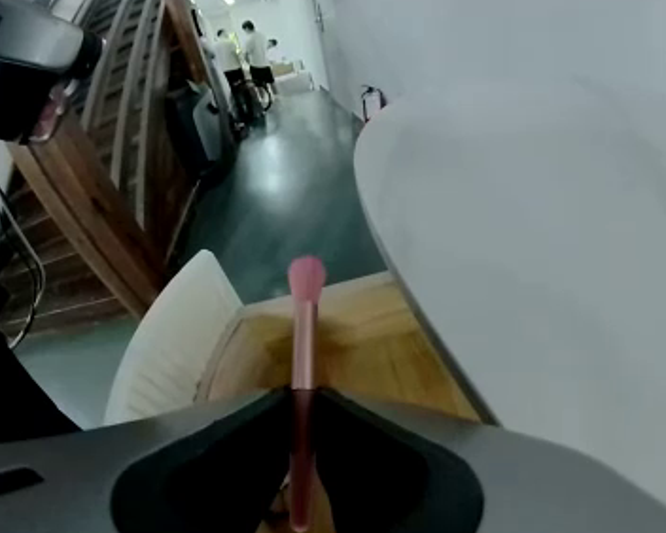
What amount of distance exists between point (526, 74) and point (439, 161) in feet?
2.41

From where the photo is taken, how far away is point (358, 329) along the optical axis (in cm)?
30.7

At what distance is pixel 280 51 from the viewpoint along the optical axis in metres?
4.14

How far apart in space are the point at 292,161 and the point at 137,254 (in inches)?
59.22

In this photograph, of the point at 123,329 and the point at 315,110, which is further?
the point at 315,110

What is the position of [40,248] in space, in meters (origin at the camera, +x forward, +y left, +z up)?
(1.145, 1.638, 0.085)

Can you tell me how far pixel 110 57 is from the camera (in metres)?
0.78

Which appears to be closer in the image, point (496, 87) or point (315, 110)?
point (496, 87)

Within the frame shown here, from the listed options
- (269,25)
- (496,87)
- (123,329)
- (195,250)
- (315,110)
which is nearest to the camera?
(496,87)

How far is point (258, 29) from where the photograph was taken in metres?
3.83

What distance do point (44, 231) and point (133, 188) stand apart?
2.277 feet

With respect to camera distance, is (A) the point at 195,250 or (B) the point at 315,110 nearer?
(A) the point at 195,250

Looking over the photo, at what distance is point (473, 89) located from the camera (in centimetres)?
25.9

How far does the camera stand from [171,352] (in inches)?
7.30

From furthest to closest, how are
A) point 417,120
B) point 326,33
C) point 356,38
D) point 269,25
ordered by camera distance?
point 269,25 > point 326,33 > point 356,38 > point 417,120

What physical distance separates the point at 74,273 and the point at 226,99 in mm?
2210

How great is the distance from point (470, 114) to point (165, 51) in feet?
7.67

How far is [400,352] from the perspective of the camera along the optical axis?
328 millimetres

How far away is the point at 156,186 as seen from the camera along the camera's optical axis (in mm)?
1233

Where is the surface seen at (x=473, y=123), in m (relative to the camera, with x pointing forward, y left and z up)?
(0.196, -0.110, 0.108)

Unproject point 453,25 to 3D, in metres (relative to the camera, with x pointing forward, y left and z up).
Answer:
(0.753, -0.422, 0.802)

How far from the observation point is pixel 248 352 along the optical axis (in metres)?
0.27

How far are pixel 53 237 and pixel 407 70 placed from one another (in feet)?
6.80
